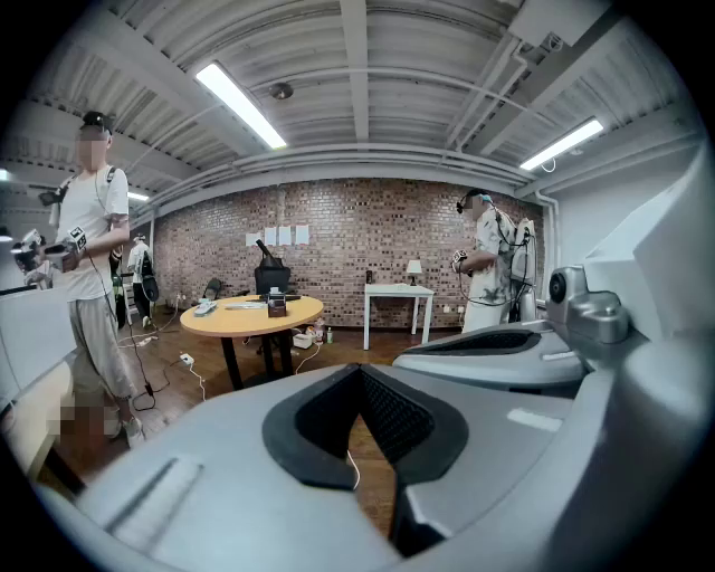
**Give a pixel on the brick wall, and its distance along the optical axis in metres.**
(335,230), 2.49 m

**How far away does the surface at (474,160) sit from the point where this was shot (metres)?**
1.79 m

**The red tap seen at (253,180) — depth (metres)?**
red tap not found

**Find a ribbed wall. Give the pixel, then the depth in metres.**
not in this picture

